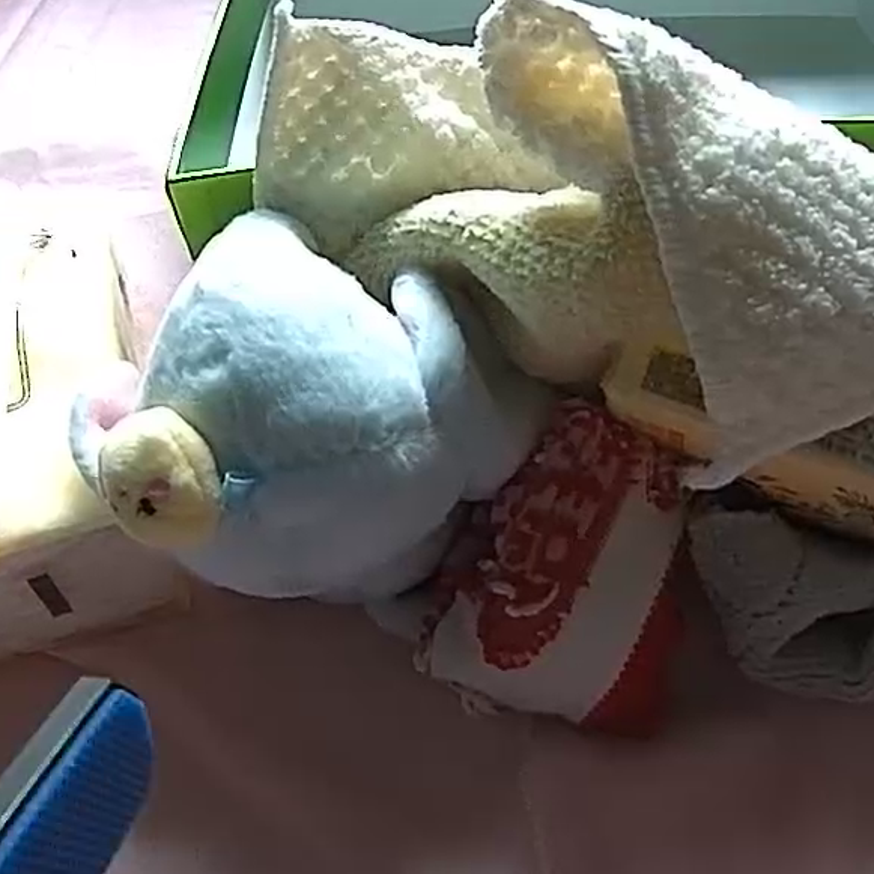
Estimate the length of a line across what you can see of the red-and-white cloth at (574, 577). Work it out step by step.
Real size ≈ 5.0 cm
Edge pixels: (480, 519), (674, 638)
Size in pixels = √((674 − 480)² + (638 − 519)²) = 228 px
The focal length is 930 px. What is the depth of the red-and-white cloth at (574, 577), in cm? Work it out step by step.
Depth = focal length × real size / size in pixels = 930 × 5.0 / 228 = 20.4 cm
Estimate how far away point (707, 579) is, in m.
0.20
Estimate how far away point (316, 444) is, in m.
0.15
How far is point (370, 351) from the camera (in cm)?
16.1
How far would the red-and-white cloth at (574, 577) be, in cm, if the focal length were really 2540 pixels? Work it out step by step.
Depth = focal length × real size / size in pixels = 2540 × 5.0 / 228 = 55.7 cm
